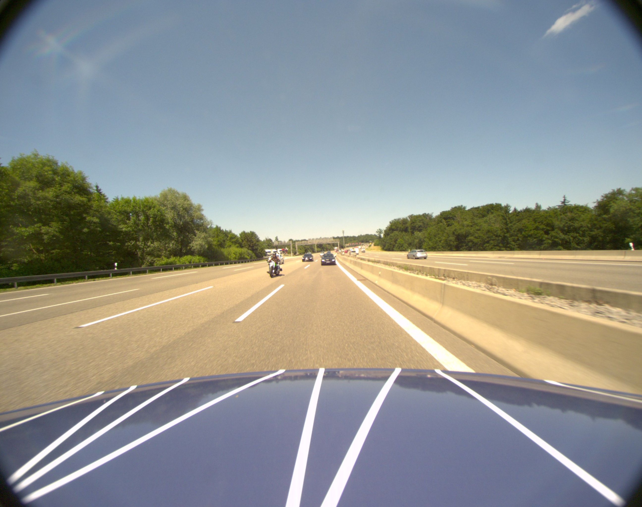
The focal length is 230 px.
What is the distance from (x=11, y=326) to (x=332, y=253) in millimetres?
27290

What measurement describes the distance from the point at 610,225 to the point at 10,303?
111277 mm

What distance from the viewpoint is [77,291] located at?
12461mm

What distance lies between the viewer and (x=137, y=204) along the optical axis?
91.9 ft

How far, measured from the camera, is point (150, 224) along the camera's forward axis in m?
27.9

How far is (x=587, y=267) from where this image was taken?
14.5 metres

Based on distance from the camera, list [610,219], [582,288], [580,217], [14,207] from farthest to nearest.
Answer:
1. [580,217]
2. [610,219]
3. [14,207]
4. [582,288]

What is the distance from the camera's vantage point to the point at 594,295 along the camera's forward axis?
694cm

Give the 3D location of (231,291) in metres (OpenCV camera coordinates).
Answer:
(-4.13, 1.62, 10.30)

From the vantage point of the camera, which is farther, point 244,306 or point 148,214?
point 148,214

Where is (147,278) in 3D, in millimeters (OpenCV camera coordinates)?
(-14898, 1898, 19220)

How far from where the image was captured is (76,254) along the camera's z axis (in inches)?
982

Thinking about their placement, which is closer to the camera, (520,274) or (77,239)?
(520,274)

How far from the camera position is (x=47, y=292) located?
12447mm

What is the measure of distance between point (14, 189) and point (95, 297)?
68.1ft

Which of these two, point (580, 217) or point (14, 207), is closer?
point (14, 207)

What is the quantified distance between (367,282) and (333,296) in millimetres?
3658

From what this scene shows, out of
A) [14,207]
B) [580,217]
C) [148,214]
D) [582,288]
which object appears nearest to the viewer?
[582,288]

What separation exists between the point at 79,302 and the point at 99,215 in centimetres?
1928

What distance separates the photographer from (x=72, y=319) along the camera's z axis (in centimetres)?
632

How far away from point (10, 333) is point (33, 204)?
21.8 meters

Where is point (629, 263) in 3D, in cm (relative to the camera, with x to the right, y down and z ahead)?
(2155, 52, 1583)

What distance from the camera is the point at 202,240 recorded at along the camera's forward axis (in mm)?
43893
